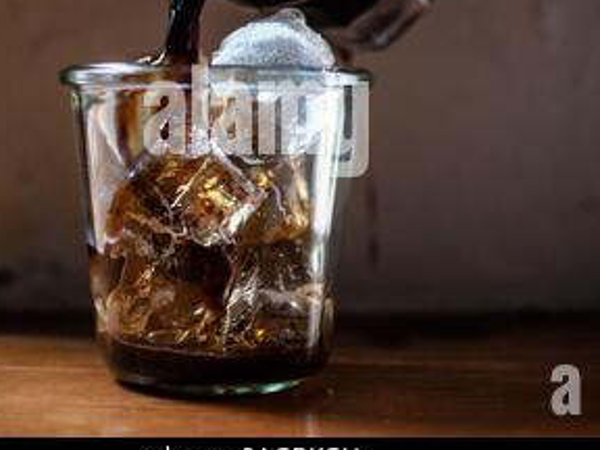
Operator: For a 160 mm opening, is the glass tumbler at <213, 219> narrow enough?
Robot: Yes.
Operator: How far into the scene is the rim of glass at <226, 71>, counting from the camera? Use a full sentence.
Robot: The scene depth at the rim of glass at <226, 71> is 448 mm.
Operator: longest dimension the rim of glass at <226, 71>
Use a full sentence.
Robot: The longest measurement of the rim of glass at <226, 71> is around 85 mm.
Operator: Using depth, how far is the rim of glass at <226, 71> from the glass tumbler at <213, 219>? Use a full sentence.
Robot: The estimated distance from the glass tumbler at <213, 219> to the rim of glass at <226, 71> is 41 mm.
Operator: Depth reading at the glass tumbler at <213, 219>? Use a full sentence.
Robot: The range from the camera to the glass tumbler at <213, 219> is 454 mm.
